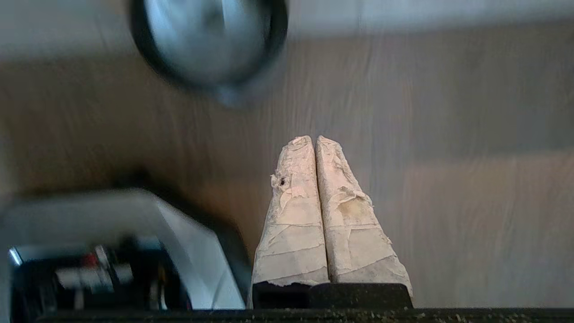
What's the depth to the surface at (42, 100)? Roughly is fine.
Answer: 68 cm
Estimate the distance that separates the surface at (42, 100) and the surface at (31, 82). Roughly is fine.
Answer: 4 cm
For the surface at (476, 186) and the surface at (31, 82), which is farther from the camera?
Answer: the surface at (476, 186)
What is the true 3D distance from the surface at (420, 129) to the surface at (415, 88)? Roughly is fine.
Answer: 11 cm
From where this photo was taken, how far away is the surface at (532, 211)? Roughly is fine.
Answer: 85 cm
